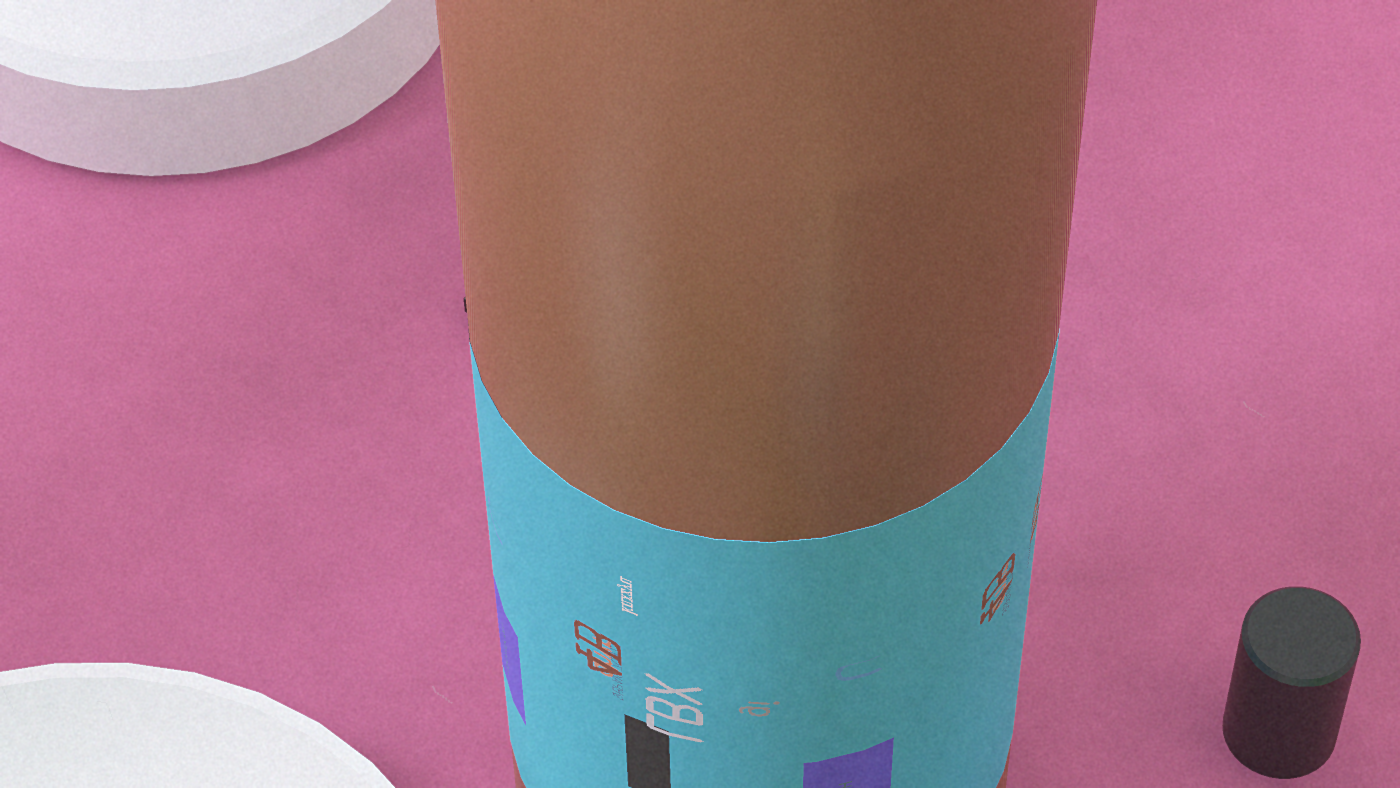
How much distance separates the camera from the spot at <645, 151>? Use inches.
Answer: 17.7 in
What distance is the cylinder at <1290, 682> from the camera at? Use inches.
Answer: 25.2 in
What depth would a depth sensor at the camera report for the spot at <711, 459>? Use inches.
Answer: 19.6 in
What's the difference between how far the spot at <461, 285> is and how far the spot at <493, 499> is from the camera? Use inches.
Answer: 7.2 in
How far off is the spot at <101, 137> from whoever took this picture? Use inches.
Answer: 29.1 in
